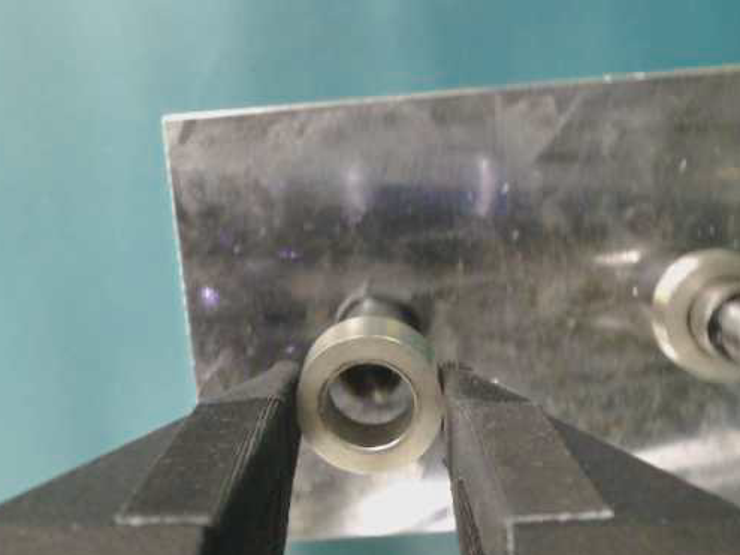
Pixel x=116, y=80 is 0cm above the table.
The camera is 24cm above the table.
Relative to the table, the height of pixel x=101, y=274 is 0cm.
